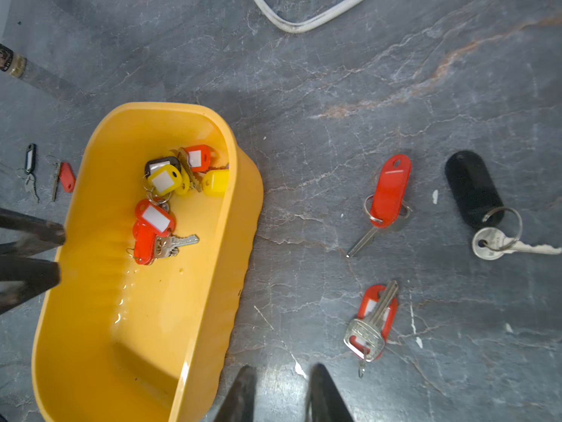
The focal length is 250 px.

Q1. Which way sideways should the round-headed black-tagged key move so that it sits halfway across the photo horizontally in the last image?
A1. left

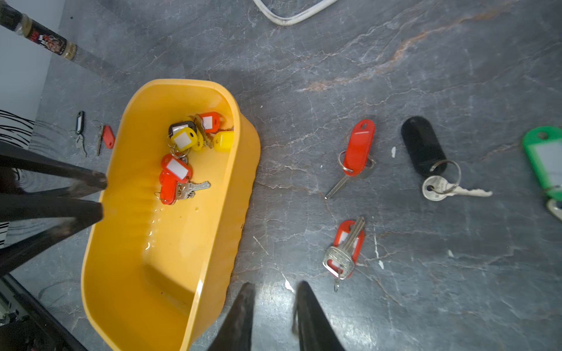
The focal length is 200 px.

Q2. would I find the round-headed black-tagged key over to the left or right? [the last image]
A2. right

